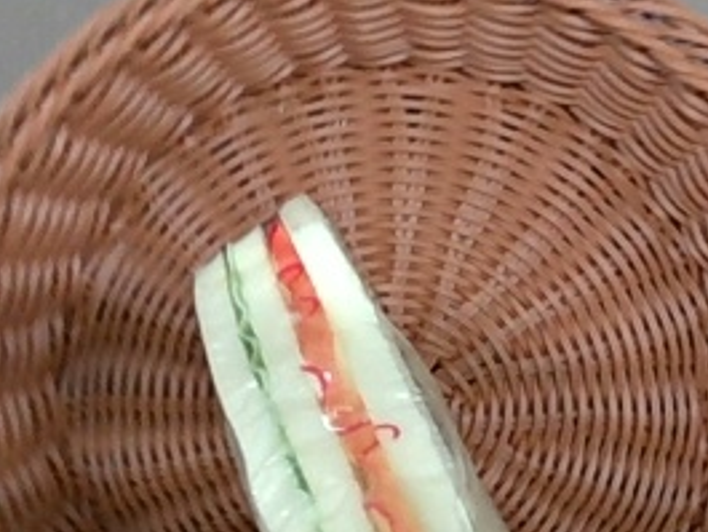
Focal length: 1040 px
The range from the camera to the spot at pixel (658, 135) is 0.317 metres.
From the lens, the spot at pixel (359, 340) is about 0.278 metres away.
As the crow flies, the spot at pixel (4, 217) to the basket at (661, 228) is 0.206 metres.
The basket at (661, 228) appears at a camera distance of 0.339 metres.
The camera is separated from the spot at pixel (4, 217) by 0.306 metres.
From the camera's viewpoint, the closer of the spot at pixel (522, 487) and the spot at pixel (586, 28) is the spot at pixel (586, 28).
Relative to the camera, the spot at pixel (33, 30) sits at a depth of 0.345 metres.
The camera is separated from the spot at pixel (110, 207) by 0.337 metres.
